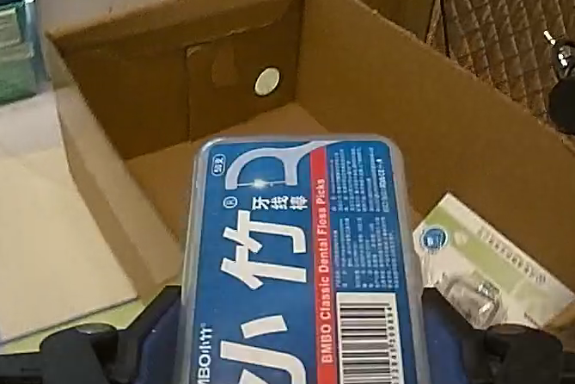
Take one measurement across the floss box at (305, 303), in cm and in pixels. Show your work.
Real size ≈ 5.1 cm
Opposite edges: (182, 305), (421, 302)
Apparent size = √((421 − 182)² + (305 − 302)²) = 239 px
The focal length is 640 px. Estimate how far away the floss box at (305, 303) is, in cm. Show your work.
Depth = focal length × real size / apparent size = 640 × 5.1 / 239 = 13.7 cm
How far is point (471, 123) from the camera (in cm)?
39.1
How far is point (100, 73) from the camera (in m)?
0.427
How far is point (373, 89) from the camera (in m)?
0.466
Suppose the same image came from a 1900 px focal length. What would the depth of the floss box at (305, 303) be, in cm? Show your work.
Depth = focal length × real size / apparent size = 1900 × 5.1 / 239 = 40.5 cm
